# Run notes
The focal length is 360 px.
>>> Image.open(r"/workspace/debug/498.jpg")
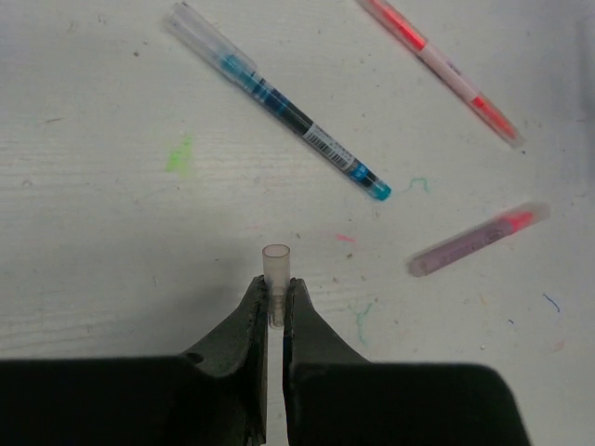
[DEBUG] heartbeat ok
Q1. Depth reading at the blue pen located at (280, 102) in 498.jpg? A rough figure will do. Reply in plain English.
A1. I'd say 18 centimetres.

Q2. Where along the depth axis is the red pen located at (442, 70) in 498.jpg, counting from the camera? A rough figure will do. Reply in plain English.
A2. The red pen located at (442, 70) in 498.jpg sits about 23 centimetres away.

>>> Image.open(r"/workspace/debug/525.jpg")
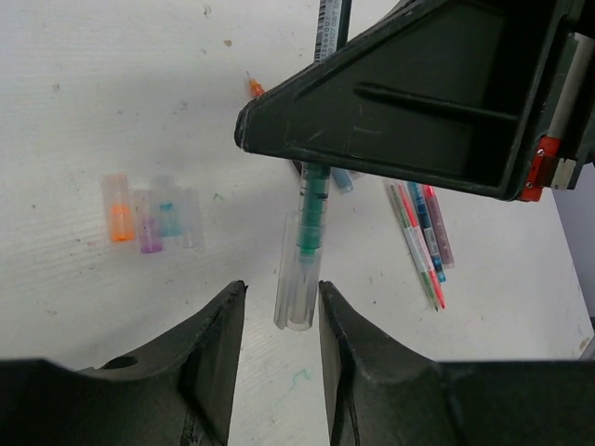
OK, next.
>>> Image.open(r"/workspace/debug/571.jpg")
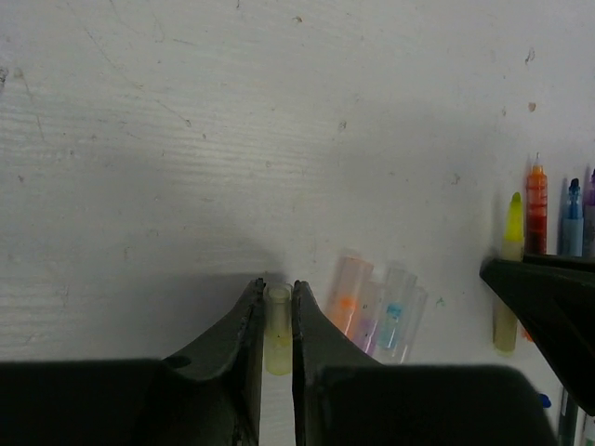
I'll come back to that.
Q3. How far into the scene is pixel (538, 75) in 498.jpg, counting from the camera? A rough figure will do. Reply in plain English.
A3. It's about 26 centimetres away.

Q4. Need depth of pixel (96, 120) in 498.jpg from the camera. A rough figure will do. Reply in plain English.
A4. Roughly 16 centimetres from the viewpoint.

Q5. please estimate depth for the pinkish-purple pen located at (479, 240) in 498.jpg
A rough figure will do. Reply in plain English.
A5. Estimated at 23 centimetres.

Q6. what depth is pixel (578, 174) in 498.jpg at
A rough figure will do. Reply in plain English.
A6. About 28 centimetres.

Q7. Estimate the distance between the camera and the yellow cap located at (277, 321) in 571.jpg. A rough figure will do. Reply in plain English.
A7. Close to 14 centimetres.

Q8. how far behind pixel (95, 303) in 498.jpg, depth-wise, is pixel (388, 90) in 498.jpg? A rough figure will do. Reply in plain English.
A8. It's 6 centimetres deeper.

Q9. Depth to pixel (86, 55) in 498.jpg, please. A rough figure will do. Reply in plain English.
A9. I'd estimate 15 centimetres.

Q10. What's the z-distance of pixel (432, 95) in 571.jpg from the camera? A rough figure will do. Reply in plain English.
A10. I'd say 18 centimetres.

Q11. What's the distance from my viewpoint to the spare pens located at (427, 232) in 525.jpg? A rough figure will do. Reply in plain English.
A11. Estimated at 38 centimetres.

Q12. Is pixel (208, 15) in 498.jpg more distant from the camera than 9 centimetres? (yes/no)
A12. Yes.

